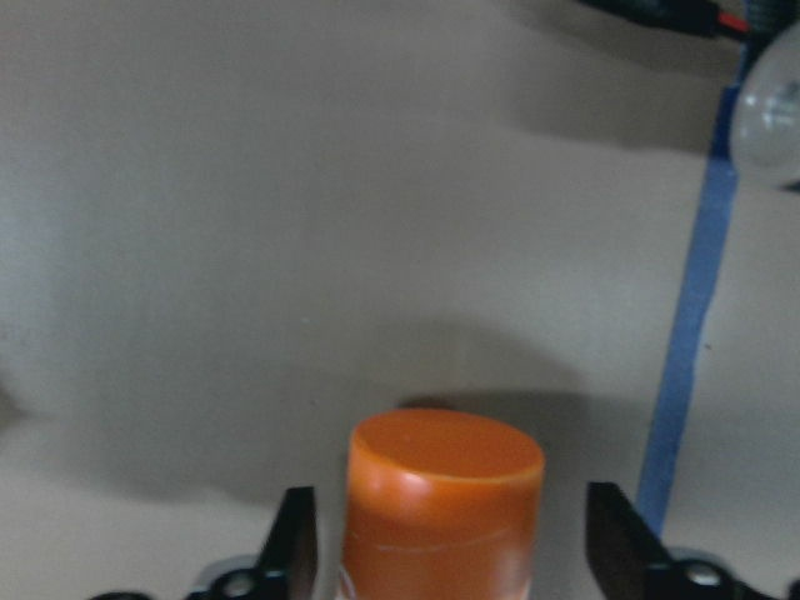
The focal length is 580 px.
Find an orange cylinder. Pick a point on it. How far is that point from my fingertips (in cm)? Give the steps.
Where the fingertips would meet: pixel (448, 510), depth ~ 16.0 cm
Orange cylinder: pixel (443, 481), depth ~ 12.2 cm
Ahead = object depth - fingertip depth = 12.2 - 16.0 = -3.8 cm
Right of the fingertips ~ -0.4 cm
Down from the fingertips ~ -2.0 cm
Straight-line distance = sqrt(ahead**2 + right**2 + down**2) = sqrt((-3.8)**2 + (-0.4)**2 + (-2.0)**2) = 4.3 cm
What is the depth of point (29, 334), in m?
0.152
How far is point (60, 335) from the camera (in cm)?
15.2
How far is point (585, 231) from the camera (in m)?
0.159
